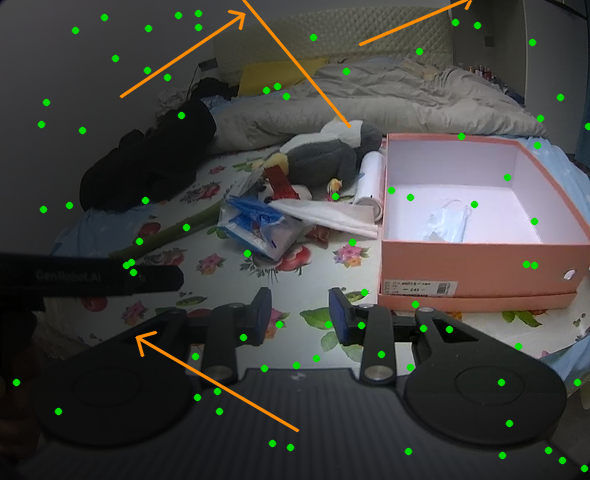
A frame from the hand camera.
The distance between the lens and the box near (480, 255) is 25.1 cm.
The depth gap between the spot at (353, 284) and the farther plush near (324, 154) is 15.1 cm.
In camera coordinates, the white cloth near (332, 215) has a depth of 48.2 cm.
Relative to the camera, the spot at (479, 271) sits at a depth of 26.4 cm.
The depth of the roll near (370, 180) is 51.6 cm.
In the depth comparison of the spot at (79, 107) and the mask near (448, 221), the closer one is the mask near (448, 221).
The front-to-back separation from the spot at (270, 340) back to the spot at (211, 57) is 153.1 cm.
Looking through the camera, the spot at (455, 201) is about 49.8 cm away.
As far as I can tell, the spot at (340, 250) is 45.9 cm from the camera.
